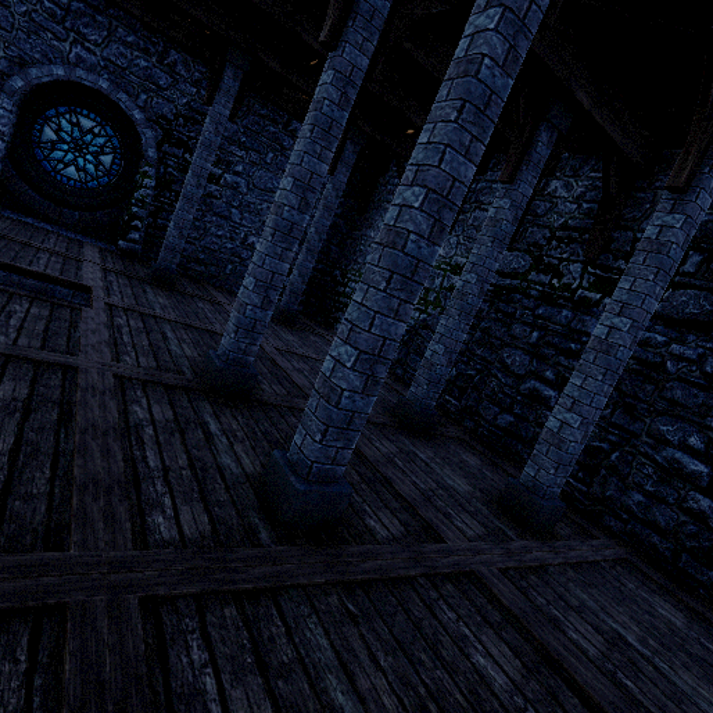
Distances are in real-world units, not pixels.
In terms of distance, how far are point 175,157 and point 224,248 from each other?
9.04ft

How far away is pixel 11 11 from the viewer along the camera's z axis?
9.57 m

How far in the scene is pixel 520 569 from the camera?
4.27m

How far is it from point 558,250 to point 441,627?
774cm

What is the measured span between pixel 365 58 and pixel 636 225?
221 inches

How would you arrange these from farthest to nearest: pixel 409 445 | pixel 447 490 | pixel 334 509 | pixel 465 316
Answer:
pixel 465 316
pixel 409 445
pixel 447 490
pixel 334 509

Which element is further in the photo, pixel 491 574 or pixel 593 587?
pixel 593 587

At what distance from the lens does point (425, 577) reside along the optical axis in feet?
11.5

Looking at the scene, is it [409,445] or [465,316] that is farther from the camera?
[465,316]

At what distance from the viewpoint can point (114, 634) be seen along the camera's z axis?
207 cm

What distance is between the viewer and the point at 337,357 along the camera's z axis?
11.0 ft

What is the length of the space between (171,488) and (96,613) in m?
1.22

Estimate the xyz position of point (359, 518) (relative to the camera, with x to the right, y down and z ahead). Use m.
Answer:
(0.03, 1.44, 4.00)

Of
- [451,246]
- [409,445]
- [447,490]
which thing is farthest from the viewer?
[451,246]

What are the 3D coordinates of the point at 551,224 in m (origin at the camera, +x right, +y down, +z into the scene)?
(4.00, -2.73, 9.00)

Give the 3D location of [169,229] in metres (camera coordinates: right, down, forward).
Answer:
(-4.27, -2.92, 10.15)

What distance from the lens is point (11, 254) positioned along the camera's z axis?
25.3 feet

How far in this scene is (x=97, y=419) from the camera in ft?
12.2

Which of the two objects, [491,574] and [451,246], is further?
[451,246]

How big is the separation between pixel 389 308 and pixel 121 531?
7.23 feet

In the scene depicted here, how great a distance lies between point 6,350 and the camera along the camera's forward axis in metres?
4.24

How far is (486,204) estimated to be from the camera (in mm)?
10568

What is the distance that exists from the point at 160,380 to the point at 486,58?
434 centimetres
